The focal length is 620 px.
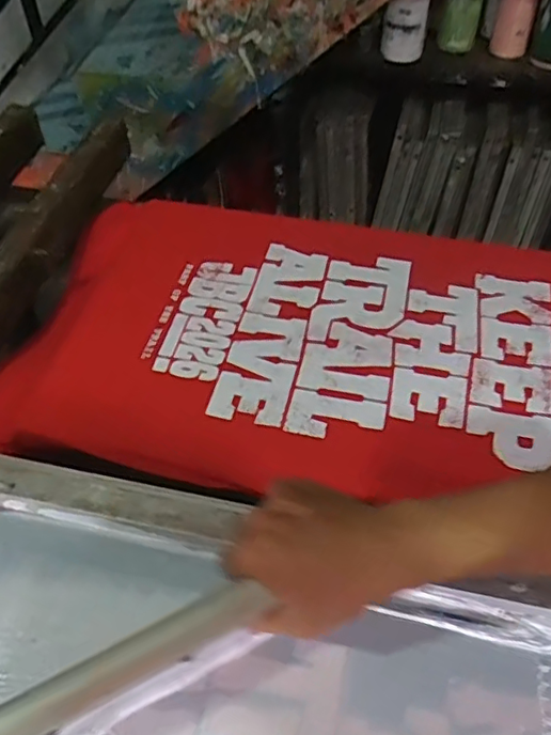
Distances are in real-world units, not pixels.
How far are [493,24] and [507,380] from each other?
1119 millimetres

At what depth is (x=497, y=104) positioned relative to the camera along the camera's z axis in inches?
57.58

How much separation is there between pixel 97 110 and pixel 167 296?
1.034m

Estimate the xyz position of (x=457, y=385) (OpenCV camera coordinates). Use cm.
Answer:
(19.4, 2.0, 65.6)

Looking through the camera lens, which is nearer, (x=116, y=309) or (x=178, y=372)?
(x=178, y=372)

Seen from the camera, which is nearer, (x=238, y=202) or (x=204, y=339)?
(x=204, y=339)

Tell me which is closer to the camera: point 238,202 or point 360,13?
point 360,13

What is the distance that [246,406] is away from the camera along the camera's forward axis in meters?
0.648

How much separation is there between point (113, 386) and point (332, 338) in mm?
247

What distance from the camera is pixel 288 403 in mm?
651

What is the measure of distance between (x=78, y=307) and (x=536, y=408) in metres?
0.544

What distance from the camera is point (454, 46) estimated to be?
150.6 cm

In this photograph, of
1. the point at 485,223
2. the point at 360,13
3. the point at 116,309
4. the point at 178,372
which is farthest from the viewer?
the point at 485,223

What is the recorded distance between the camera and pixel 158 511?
0.544m

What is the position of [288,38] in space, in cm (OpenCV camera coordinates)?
(2.9, -66.9, 133.3)

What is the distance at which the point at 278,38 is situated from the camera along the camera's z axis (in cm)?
133.6

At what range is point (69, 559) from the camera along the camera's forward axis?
542mm

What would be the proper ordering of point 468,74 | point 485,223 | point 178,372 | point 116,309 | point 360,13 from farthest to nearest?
point 485,223 > point 468,74 > point 360,13 > point 116,309 > point 178,372

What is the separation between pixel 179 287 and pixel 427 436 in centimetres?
35.1

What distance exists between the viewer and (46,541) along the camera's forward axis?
55.4cm

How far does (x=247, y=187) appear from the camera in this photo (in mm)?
1844

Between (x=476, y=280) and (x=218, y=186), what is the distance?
49.73 inches

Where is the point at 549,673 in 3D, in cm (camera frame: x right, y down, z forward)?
(21.5, 24.0, 46.5)
